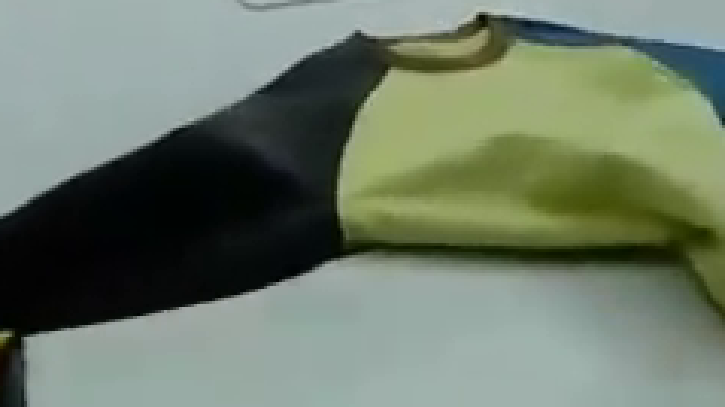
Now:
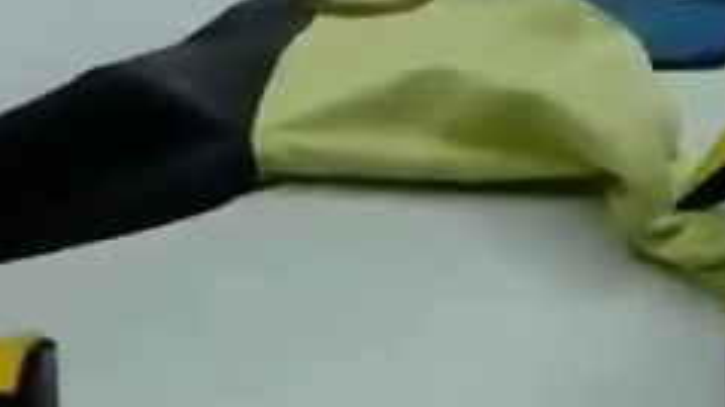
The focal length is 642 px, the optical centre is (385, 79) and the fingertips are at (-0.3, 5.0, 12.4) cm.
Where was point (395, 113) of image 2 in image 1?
[481, 179]
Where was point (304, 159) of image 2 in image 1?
[391, 227]
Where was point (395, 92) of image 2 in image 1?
[480, 157]
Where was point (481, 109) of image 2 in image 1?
[567, 175]
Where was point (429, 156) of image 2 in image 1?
[516, 223]
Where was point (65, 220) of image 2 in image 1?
[147, 284]
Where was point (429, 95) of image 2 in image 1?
[515, 160]
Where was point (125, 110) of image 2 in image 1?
[208, 173]
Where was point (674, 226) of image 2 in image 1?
out of view
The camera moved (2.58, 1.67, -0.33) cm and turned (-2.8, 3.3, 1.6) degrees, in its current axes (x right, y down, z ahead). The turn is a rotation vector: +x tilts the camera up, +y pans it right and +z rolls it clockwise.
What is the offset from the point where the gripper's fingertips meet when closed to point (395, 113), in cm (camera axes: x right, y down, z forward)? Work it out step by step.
Match in image 1: (481, 179)
Lens distortion: small
With the camera's turn undone = (481, 179) rotated by (2.8, -3.3, -1.6) degrees = (445, 144)
Shift in x = 445 - 395 = 50 px
Pixels from centre = 445 - 385 = 60 px
Depth = (focal length * move right - pixels from centre * move ahead) / shift = (642 * 2.58 - 60 * (-0.33)) / 50 = (1656.36 - (-19.8)) / 50 = 1676.16 / 50 = 33.5 cm
Right of the camera = (x - centre x) * depth / focal length = (395 - 385) * 33.5 / 642 = 0.5 cm
Down from the camera = (y - centre y) * depth / focal length = (113 - 79) * 33.5 / 642 = 1.8 cm
Offset = (right, down, depth) - fingertips = (0.5, 1.8, 33.5) - (-0.3, 5.0, 12.4) = (0.8, -3.2, 21.1) cm
Between the fingers? no
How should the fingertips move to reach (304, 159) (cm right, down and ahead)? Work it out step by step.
Match in image 1: (391, 227)
Lens distortion: small
With the camera's turn undone = (391, 227) rotated by (2.8, -3.3, -1.6) degrees = (358, 195)
Shift in x = 358 - 304 = 54 px
Pixels from centre = 358 - 385 = -27 px
Depth = (focal length * move right - pixels from centre * move ahead) / shift = (642 * 2.58 - (-27) * (-0.33)) / 54 = (1656.36 - 8.91) / 54 = 1647.45 / 54 = 30.5 cm
Right of the camera = (x - centre x) * depth / focal length = (304 - 385) * 30.5 / 642 = -3.8 cm
Down from the camera = (y - centre y) * depth / focal length = (159 - 79) * 30.5 / 642 = 3.8 cm
Offset = (right, down, depth) - fingertips = (-3.8, 3.8, 30.5) - (-0.3, 5.0, 12.4) = (-3.5, -1.2, 18.1) cm
Between the fingers? no
